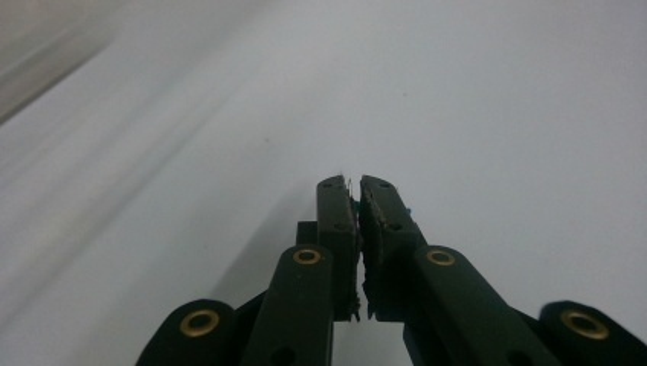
How much more distant from the viewpoint is the surface at [142, 154] than the surface at [391, 246]?
A) 0.058 meters
B) 0.104 meters
A) 0.058 meters
Camera distance of the surface at [28, 252]?
A) 0.201 meters
B) 0.037 meters
C) 0.065 meters
D) 0.114 meters
D) 0.114 meters
Ranking the surface at [466, 212] and the surface at [80, 325] by distance from the camera, which comes out farther?
A) the surface at [466, 212]
B) the surface at [80, 325]
A) the surface at [466, 212]
What's the distance to the surface at [183, 144] from the camera position?
A) 0.017 meters
B) 0.140 meters
C) 0.069 meters
D) 0.035 meters
B) 0.140 meters
